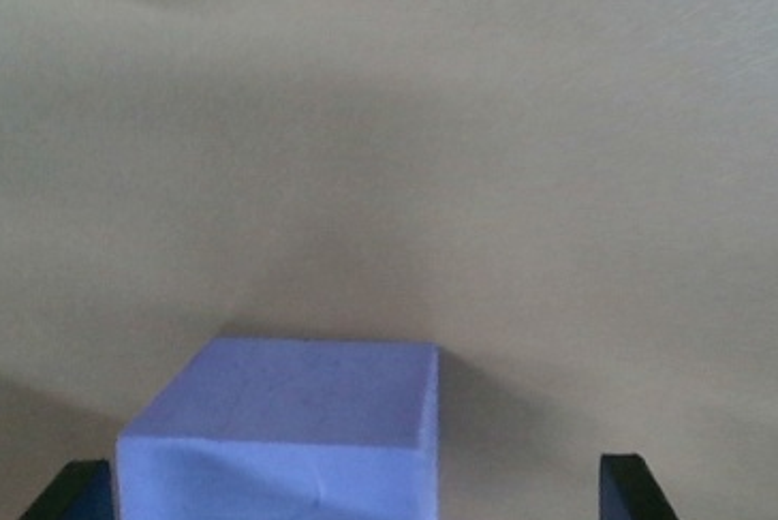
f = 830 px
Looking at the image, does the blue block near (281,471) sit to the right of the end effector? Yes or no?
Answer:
No
